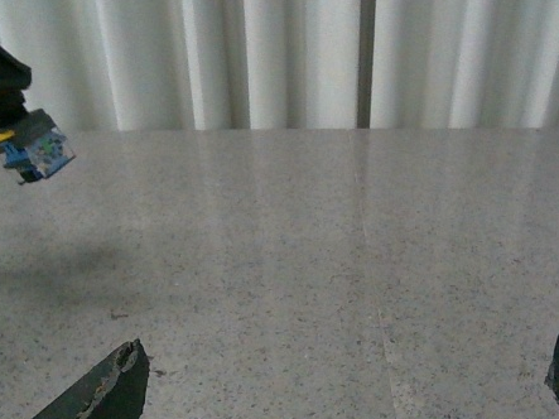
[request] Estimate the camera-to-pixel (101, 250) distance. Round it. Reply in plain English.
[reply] 44cm.
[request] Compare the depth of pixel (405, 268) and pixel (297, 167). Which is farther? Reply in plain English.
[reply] pixel (297, 167)
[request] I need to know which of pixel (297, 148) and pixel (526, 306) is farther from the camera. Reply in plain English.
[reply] Looks like pixel (297, 148).
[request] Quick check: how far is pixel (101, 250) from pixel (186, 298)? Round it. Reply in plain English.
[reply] approx 11cm
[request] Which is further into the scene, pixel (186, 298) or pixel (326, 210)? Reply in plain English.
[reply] Pixel (326, 210), I'd say.
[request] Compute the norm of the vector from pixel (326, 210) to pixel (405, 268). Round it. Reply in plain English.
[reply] That's roughly 12cm.
